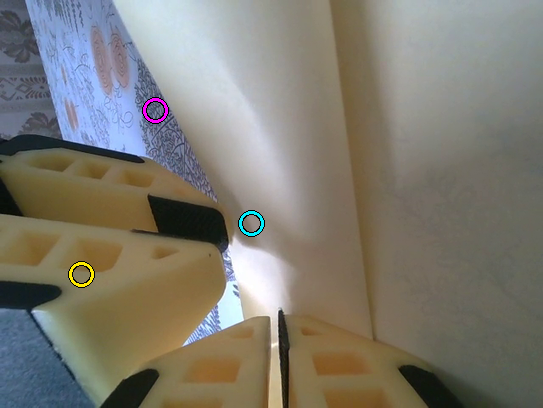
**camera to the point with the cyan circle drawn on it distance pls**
about 9.8 centimetres

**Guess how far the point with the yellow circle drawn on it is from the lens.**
about 6.2 centimetres

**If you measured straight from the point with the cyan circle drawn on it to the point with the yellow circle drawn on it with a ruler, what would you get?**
about 4.7 centimetres

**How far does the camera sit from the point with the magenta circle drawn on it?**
about 14.7 centimetres

